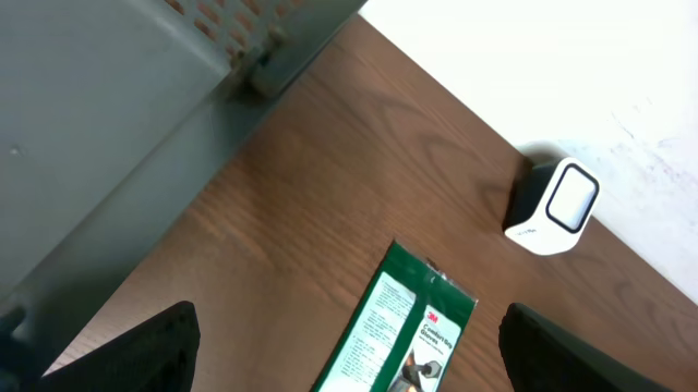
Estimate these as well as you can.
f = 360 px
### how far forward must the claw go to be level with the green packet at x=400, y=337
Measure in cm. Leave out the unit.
22.1

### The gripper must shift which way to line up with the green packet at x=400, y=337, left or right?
right

